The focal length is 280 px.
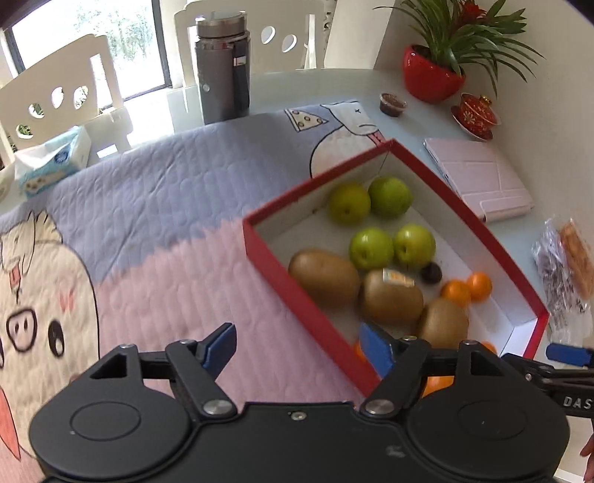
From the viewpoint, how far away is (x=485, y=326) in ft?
0.922

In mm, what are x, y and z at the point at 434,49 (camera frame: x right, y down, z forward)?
(287, -444, 406)

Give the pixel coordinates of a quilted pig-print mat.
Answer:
(149, 230)

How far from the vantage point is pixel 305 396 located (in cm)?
23.2

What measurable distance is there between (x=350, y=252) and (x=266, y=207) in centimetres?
9.5

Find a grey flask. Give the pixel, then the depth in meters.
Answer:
(223, 71), 0.298 meters

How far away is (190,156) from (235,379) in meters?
0.277

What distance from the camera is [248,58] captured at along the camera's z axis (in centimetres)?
29.9

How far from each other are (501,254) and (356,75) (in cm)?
51.1

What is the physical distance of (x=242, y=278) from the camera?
10.82 inches

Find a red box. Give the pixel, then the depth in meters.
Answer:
(297, 290), 0.213 meters

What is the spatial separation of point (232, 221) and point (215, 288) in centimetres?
7.9

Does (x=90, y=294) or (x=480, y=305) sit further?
(x=480, y=305)

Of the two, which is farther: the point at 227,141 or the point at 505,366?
the point at 227,141

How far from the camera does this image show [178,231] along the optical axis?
0.950 feet

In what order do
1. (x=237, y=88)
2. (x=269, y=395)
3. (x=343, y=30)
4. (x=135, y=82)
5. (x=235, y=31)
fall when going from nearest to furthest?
1. (x=269, y=395)
2. (x=235, y=31)
3. (x=237, y=88)
4. (x=343, y=30)
5. (x=135, y=82)

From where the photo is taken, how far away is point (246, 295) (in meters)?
0.268

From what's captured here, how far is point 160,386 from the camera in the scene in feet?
0.689

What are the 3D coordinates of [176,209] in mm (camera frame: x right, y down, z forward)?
(-143, -59, 300)

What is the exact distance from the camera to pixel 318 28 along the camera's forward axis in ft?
1.729
